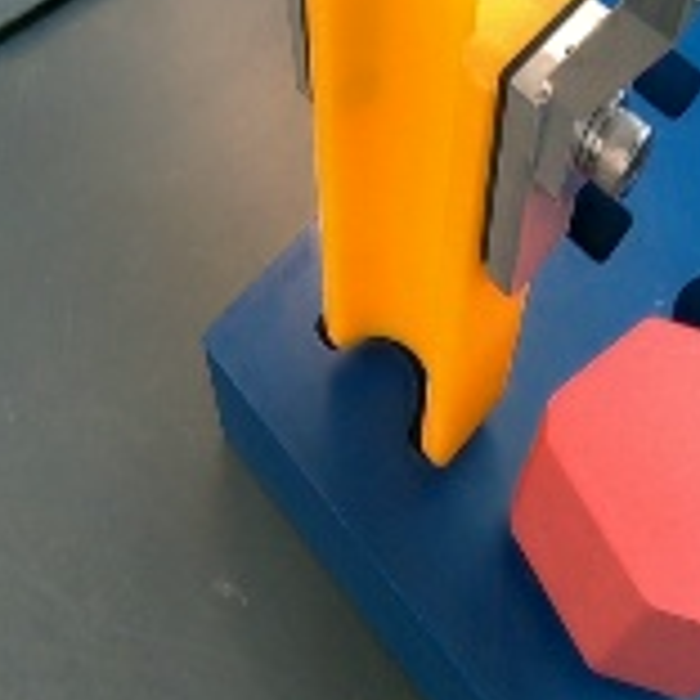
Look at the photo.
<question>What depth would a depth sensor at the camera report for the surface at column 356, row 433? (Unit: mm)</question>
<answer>205 millimeters.</answer>
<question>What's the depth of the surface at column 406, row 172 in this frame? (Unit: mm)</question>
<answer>159 millimeters.</answer>
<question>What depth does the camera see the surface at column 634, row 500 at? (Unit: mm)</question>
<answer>144 millimeters.</answer>
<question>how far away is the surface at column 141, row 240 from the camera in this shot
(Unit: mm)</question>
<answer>293 millimeters.</answer>
